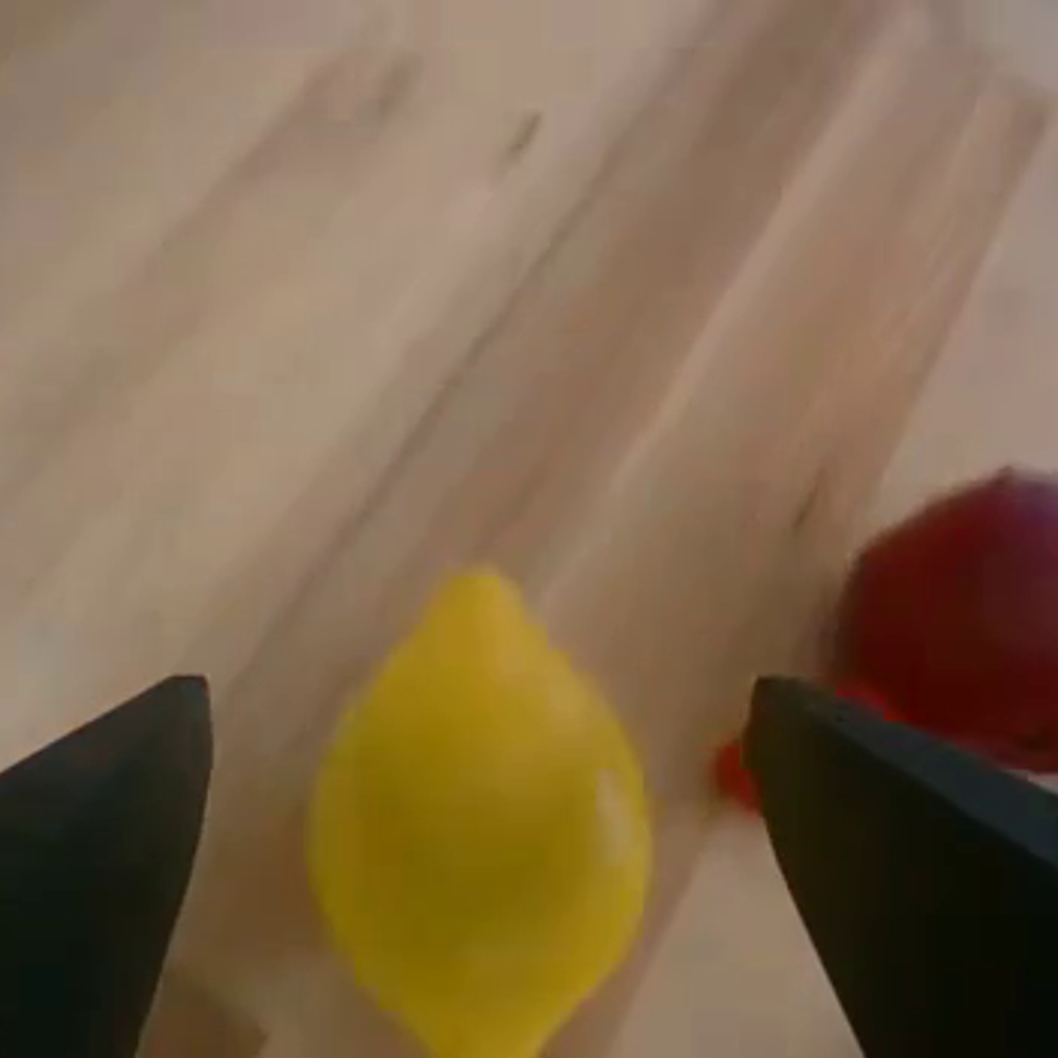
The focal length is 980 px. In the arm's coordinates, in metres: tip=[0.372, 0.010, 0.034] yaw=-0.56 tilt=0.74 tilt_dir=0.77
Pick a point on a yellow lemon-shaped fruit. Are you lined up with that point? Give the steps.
Yellow lemon-shaped fruit: pixel (476, 828)
Spot straight below the gripper: (483, 729)
Error right in the picture ≈ -0.001 m
Error up in the picture ≈ -0.011 m
Picture right, in the arm's axes = (cos(yaw), sin(yaw)) = (cos(-0.56), sin(-0.56)) = (0.847, -0.531)
Picture up, in the arm's axes = (-sin(yaw), cos(yaw)) = (0.531, 0.847)
Move = error right × picture right + error up × picture up = -0.001 × (0.847, -0.531) + (-0.011) × (0.531, 0.847) = (-0.007, -0.009) m
New position = tip + move = (0.372, 0.010) + (-0.007, -0.009) = (0.365, 0.001) m
Length of the move = √((-0.007)² + (-0.009)²) = 0.011 m
Lined up (within 0.02 m)? 0.011 < 0.02, so yes
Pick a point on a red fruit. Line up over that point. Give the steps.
Red fruit: pixel (1020, 614)
Spot straight below the gripper: (483, 729)
Error right in the picture ≈ 0.078 m
Error up in the picture ≈ 0.018 m
Picture right, in the arm's axes = (cos(yaw), sin(yaw)) = (cos(-0.56), sin(-0.56)) = (0.847, -0.531)
Picture up, in the arm's axes = (-sin(yaw), cos(yaw)) = (0.531, 0.847)
Move = error right × picture right + error up × picture up = 0.078 × (0.847, -0.531) + 0.018 × (0.531, 0.847) = (0.076, -0.026) m
New position = tip + move = (0.372, 0.010) + (0.076, -0.026) = (0.448, -0.016) m
Length of the move = √(0.076² + (-0.026)²) = 0.080 m
Lined up before the move (within 0.02 m)? 0.080 ≥ 0.02, so no
